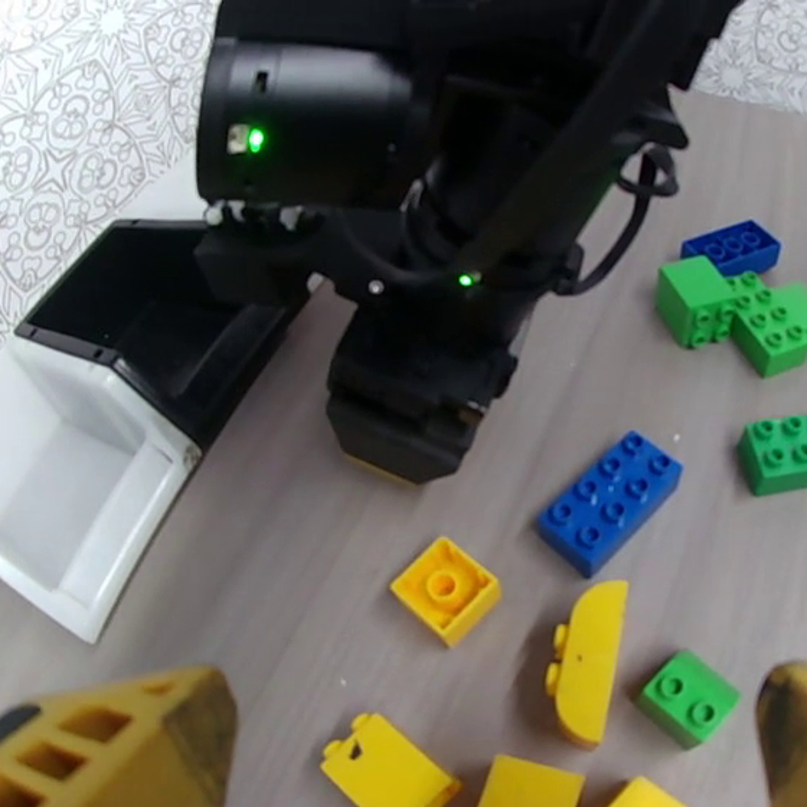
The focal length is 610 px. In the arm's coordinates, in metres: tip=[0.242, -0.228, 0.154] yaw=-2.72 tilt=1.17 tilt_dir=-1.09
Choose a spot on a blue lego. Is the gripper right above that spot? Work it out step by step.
Blue lego: at (608, 502)
Going straight down, the gripper lands at: (532, 773)
Offset right in the picture ≈ 0.036 m
Offset up in the picture ≈ 0.112 m
Picture right, in the arm's axes = (cos(yaw), sin(yaw)) = (cos(-2.72), sin(-2.72)) = (-0.912, -0.409)
Picture up, in the arm's axes = (-sin(yaw), cos(yaw)) = (0.409, -0.912)
Move = offset right × picture right + offset up × picture up = 0.036 × (-0.912, -0.409) + 0.112 × (0.409, -0.912) = (0.013, -0.117) m
New position = tip + move = (0.242, -0.228) + (0.013, -0.117) = (0.255, -0.345) m
Length of the move = √(0.013² + (-0.117)²) = 0.118 m
Lined up (within 0.02 m)? 0.118 ≥ 0.02, so no
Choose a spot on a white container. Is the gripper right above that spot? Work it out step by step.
White container: at (68, 490)
Going straight down, the gripper lands at: (532, 773)
Offset right in the picture ≈ -0.292 m
Offset up in the picture ≈ 0.144 m
Picture right, in the arm's axes = (cos(yaw), sin(yaw)) = (cos(-2.72), sin(-2.72)) = (-0.912, -0.409)
Picture up, in the arm's axes = (-sin(yaw), cos(yaw)) = (0.409, -0.912)
Move = offset right × picture right + offset up × picture up = -0.292 × (-0.912, -0.409) + 0.144 × (0.409, -0.912) = (0.325, -0.012) m
New position = tip + move = (0.242, -0.228) + (0.325, -0.012) = (0.567, -0.240) m
Length of the move = √(0.325² + (-0.012)²) = 0.325 m
Lined up (within 0.02 m)? 0.325 ≥ 0.02, so no
